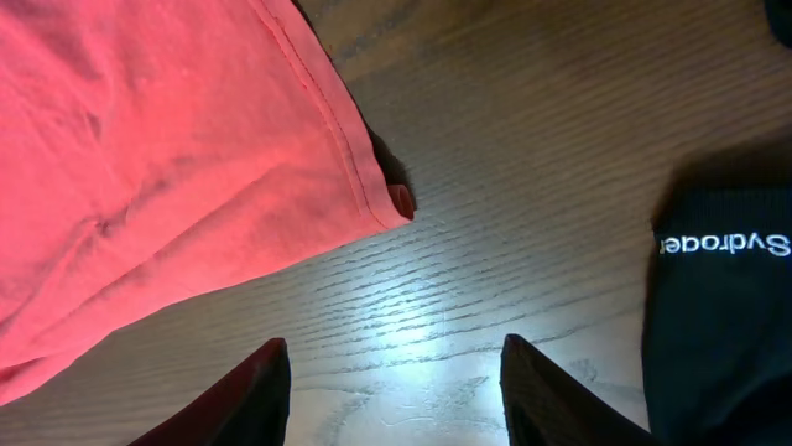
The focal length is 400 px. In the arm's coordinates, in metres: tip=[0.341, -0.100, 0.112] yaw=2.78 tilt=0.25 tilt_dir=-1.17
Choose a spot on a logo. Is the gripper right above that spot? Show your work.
Logo: at (733, 243)
Spot straight below the gripper: (434, 229)
Offset right in the image ≈ 0.132 m
Offset up in the image ≈ 0.005 m (measured in the arm's xy plane; from this camera angle, the point appears below the landing spot)
Image right, in the arm's axes = (cos(yaw), sin(yaw)) = (cos(2.78), sin(2.78)) = (-0.935, 0.354)
Image up, in the arm's axes = (-sin(yaw), cos(yaw)) = (-0.354, -0.935)
Move = offset right · image right + offset up · image up = 0.132 · (-0.935, 0.354) + 0.005 · (-0.354, -0.935) = (-0.125, 0.042) m
Goal = tip + move = (0.341, -0.100) + (-0.125, 0.042) = (0.216, -0.058) m
Length of the move = √((-0.125)² + 0.042²) = 0.132 m
Lined up (within 0.02 m)? 0.132 ≥ 0.02, so no
